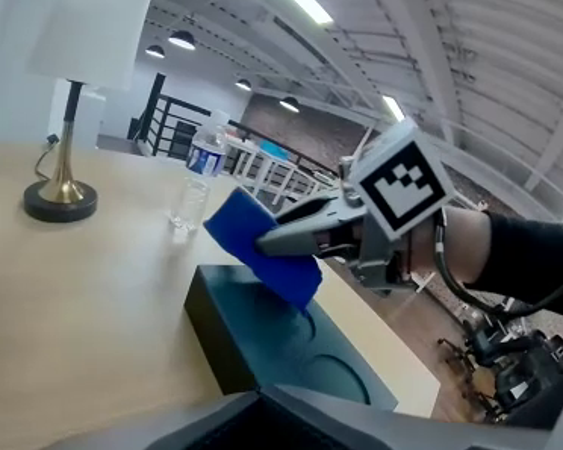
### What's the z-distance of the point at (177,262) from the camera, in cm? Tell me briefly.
The point at (177,262) lies at roughly 33.4 centimetres from the camera.

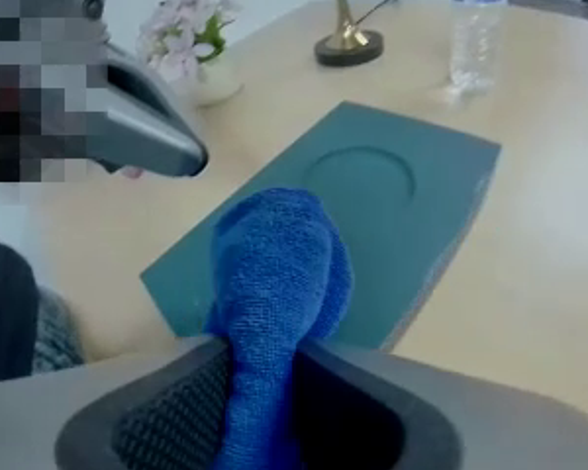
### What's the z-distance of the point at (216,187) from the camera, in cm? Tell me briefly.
The point at (216,187) lies at roughly 34.4 centimetres from the camera.

